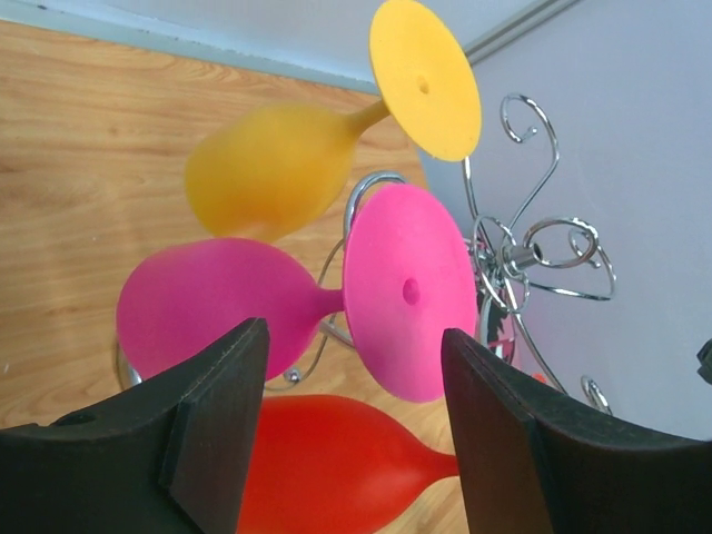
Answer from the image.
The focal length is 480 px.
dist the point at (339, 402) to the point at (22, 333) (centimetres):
26
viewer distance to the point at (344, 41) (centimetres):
70
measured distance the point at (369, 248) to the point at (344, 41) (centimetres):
63
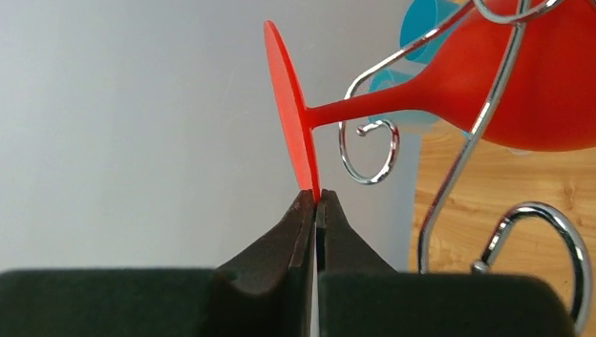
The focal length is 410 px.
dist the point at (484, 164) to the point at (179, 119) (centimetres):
48
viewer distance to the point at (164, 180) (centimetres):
68
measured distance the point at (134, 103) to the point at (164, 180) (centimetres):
13
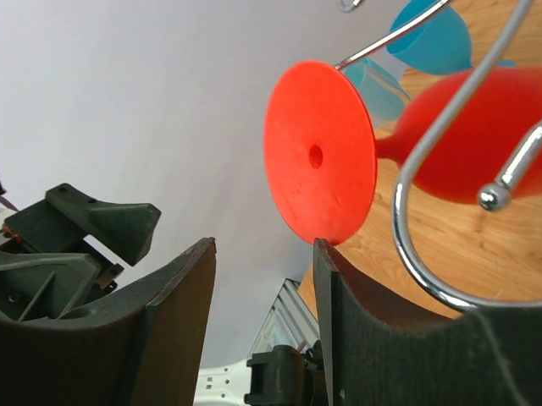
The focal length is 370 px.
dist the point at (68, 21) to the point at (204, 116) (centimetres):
26
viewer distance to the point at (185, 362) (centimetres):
10
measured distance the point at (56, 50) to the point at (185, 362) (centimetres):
66
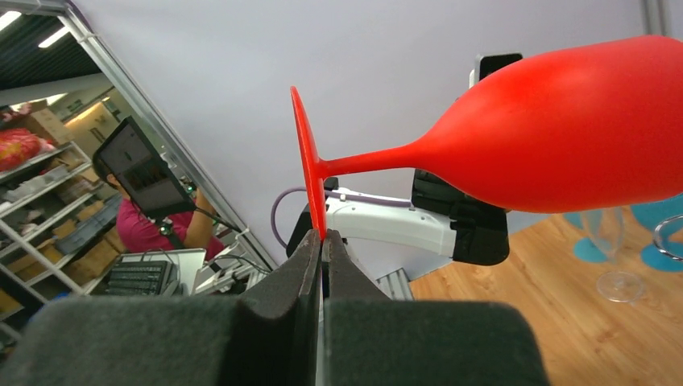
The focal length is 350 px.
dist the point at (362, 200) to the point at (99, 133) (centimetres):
503
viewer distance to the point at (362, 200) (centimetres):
48
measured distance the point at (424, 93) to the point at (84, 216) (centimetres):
443
